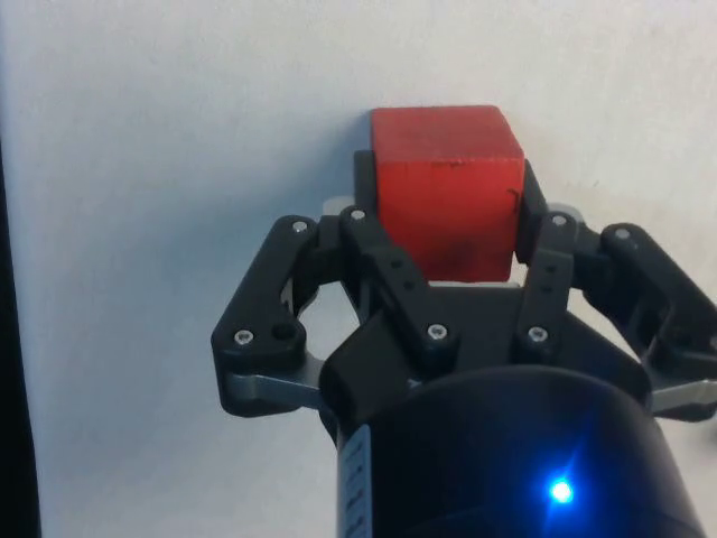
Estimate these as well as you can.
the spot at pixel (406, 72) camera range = 257 millimeters
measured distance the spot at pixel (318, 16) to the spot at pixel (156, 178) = 92 millimeters
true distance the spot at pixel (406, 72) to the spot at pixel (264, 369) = 148 millimeters
